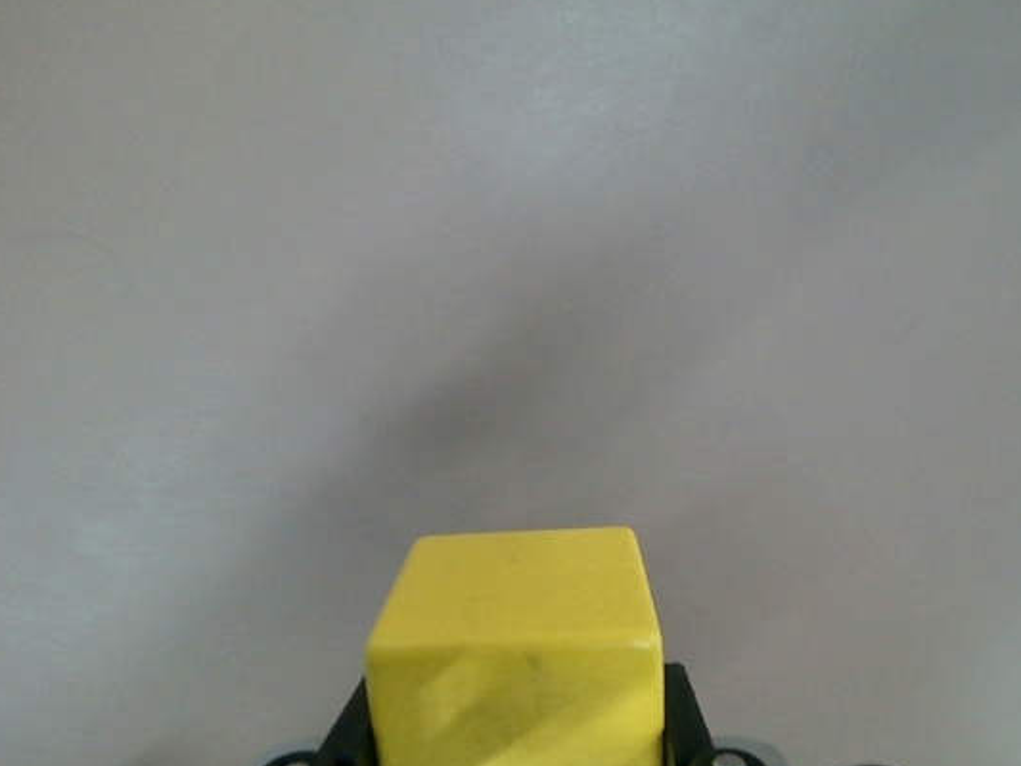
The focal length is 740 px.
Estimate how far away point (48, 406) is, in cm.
38.8
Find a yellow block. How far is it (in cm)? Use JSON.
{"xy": [516, 655], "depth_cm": 12.4}
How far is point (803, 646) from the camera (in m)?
0.45
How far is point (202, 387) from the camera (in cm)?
38.8
